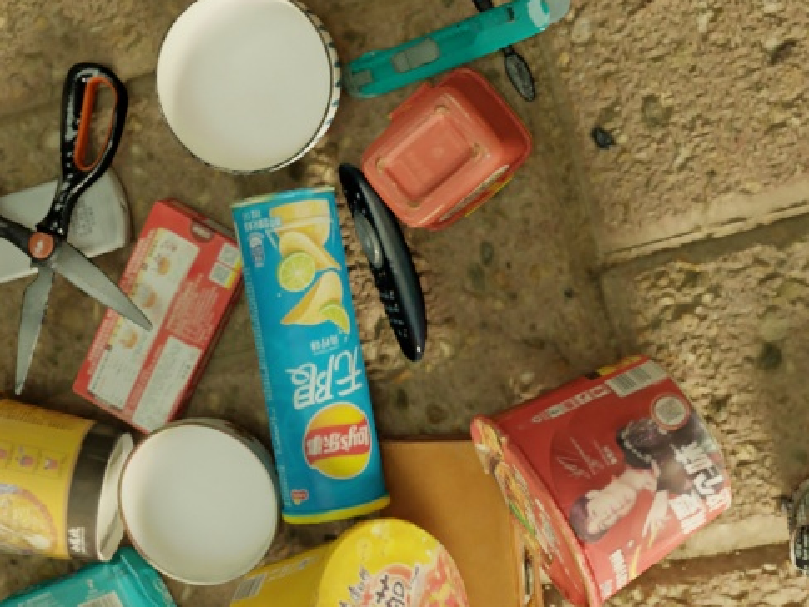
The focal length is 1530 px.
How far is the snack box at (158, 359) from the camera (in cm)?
104.6
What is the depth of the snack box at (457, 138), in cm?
94.1
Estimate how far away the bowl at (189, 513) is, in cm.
104.1
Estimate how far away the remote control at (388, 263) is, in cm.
97.9
